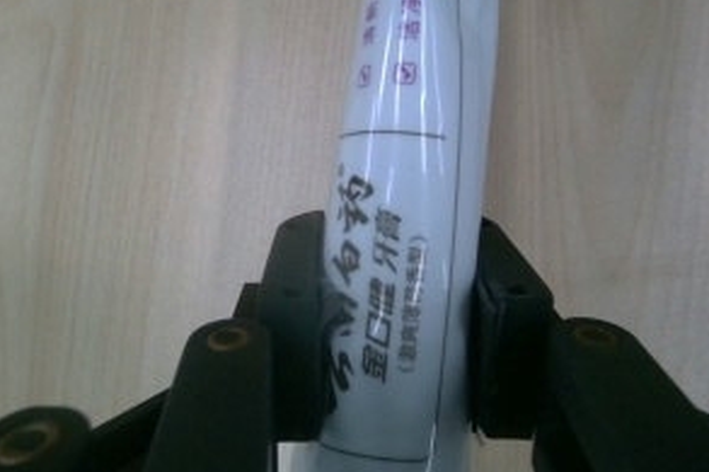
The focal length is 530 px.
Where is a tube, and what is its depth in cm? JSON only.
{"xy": [385, 461], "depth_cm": 7.7}
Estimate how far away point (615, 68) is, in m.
0.140
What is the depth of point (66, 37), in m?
0.158
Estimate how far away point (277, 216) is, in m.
0.144
